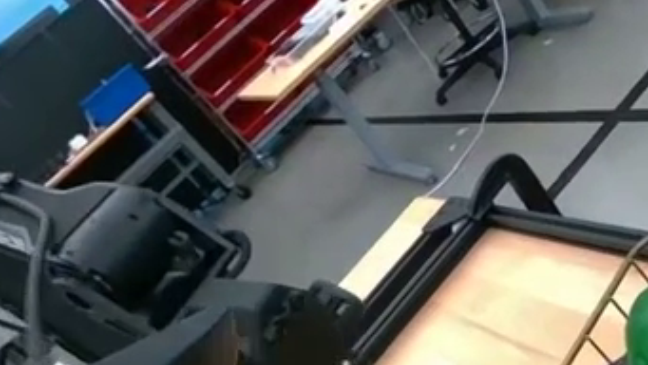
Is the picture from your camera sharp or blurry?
Somewhat blurry
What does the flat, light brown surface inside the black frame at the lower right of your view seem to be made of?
Wood
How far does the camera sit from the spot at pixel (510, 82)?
About 299 centimeters.
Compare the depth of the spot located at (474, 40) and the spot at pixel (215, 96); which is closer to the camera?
The spot located at (474, 40).
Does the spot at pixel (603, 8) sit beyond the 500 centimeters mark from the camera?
No.
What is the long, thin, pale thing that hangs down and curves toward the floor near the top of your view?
It looks like a cable or cord.
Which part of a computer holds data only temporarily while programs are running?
RAM
